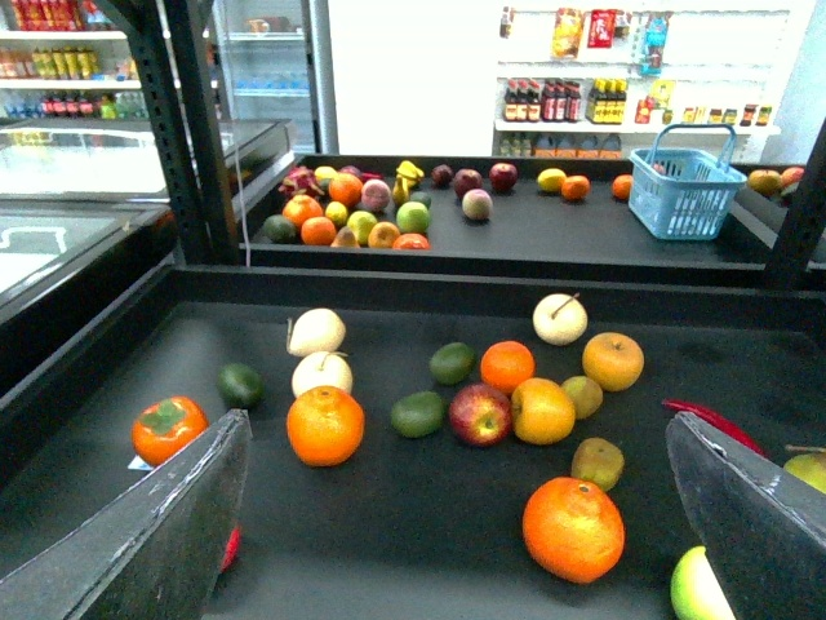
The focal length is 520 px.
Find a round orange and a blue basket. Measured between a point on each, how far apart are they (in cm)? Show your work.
Round orange: pixel (345, 186), depth ≈ 140.7 cm
Blue basket: pixel (680, 203), depth ≈ 120.0 cm
Offset across the image ≈ 82.0 cm
Depth offset = 140.7 - 120.0 = 20.7 cm
Distance = √(offset across the image² + depth offset²) = √(82.0² + 20.7²) = 84.6 cm
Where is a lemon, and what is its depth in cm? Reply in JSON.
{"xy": [551, 177], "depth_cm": 153.2}
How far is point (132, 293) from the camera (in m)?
0.856
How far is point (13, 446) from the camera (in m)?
0.617
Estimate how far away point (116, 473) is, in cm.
62.6
